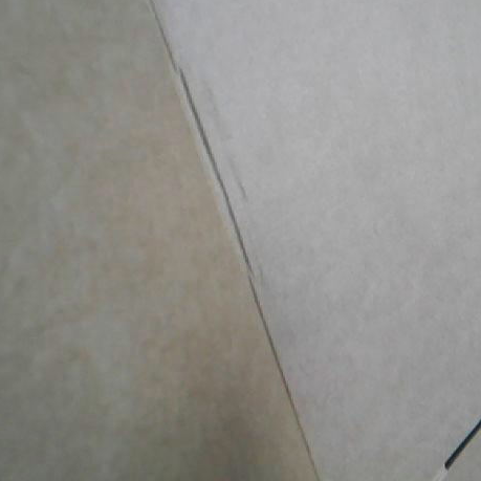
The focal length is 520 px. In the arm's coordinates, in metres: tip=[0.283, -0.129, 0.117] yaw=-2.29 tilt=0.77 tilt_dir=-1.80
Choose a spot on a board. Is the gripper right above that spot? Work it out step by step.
Board: pixel (377, 167)
Going straight down, the gripper lands at: (213, 308)
Gap right in the image ≈ 0.075 m
Gap up in the image ≈ 0.043 m
Image right, in the arm's axes = (cos(yaw), sin(yaw)) = (cos(-2.29), sin(-2.29)) = (-0.659, -0.752)
Image up, in the arm's axes = (-sin(yaw), cos(yaw)) = (0.752, -0.659)
Move = gap right * image right + gap up * image up = 0.075 * (-0.659, -0.752) + 0.043 * (0.752, -0.659) = (-0.017, -0.085) m
Target = tip + move = (0.283, -0.129) + (-0.017, -0.085) = (0.266, -0.214) m
Distance to move = sqrt((-0.017)^2 + (-0.085)^2) = 0.087 m
Lined up (within 0.02 m)? 0.087 >= 0.02, so no
